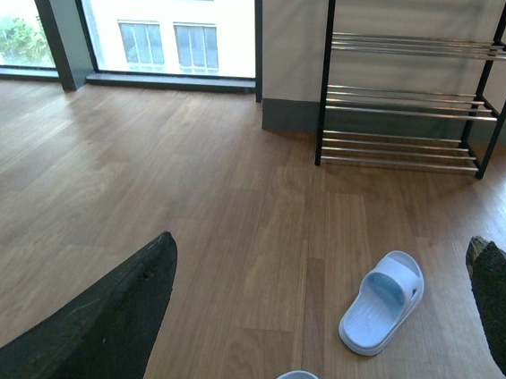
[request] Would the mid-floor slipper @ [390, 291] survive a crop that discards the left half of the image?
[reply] yes
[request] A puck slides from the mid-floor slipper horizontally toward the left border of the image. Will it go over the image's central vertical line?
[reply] yes
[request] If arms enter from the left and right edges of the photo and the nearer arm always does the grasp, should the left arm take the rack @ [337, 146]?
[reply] no
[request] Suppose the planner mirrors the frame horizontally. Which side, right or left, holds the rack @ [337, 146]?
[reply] left
